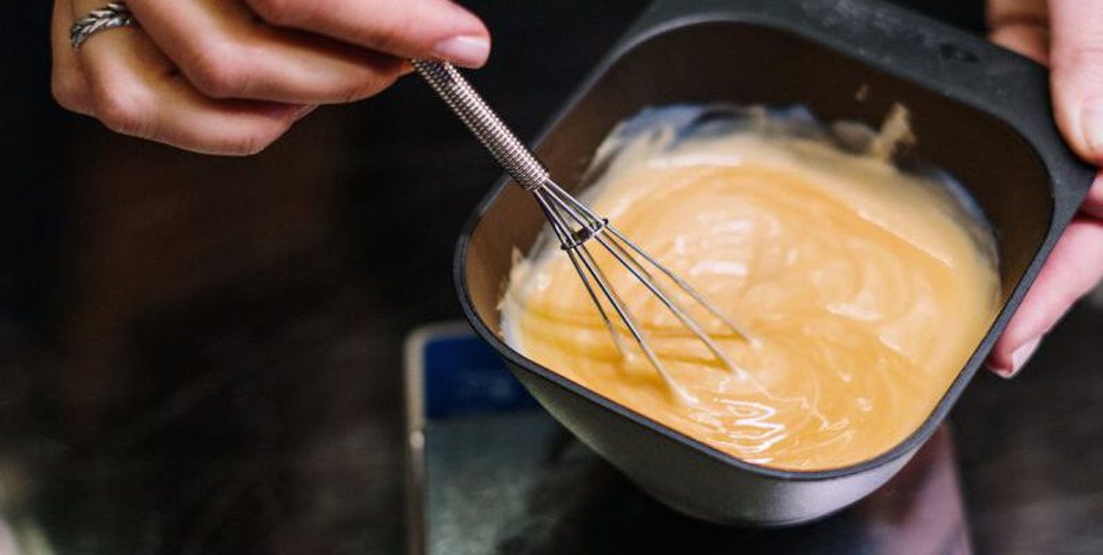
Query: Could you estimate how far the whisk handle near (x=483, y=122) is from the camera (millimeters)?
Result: 376
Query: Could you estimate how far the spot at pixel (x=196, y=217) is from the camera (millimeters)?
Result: 549
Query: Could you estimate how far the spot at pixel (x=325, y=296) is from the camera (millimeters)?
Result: 526
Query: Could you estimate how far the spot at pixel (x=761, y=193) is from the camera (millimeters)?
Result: 463
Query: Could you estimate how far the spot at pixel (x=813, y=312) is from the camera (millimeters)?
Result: 433
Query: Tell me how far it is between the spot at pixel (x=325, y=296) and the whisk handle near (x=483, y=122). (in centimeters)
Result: 16.3
